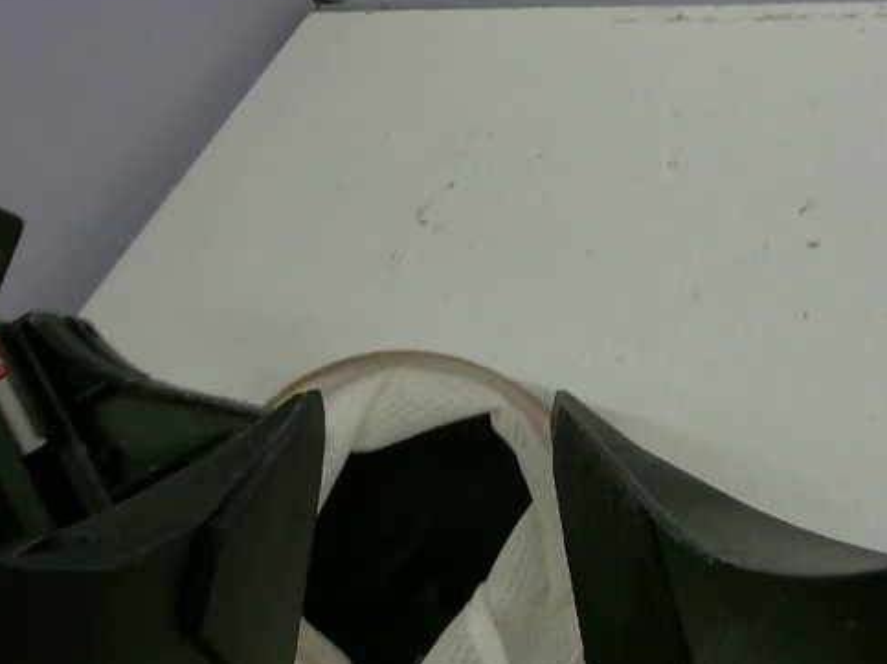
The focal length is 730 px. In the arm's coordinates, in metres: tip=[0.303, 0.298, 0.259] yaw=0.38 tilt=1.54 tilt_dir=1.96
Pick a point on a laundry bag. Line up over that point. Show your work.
Laundry bag: at (437, 441)
Spot straight below the gripper: (654, 649)
Gap right in the picture ≈ -0.056 m
Gap up in the picture ≈ 0.062 m
Picture right, in the arm's axes = (cos(yaw), sin(yaw)) = (cos(0.38), sin(0.38)) = (0.929, 0.371)
Picture up, in the arm's axes = (-sin(yaw), cos(yaw)) = (-0.371, 0.929)
Move = gap right · picture right + gap up · picture up = -0.056 · (0.929, 0.371) + 0.062 · (-0.371, 0.929) = (-0.075, 0.037) m
Target = tip + move = (0.303, 0.298) + (-0.075, 0.037) = (0.228, 0.335) m
Distance to move = √((-0.075)² + 0.037²) = 0.084 m
Lined up to begin with (within 0.02 m)? 0.084 ≥ 0.02, so no
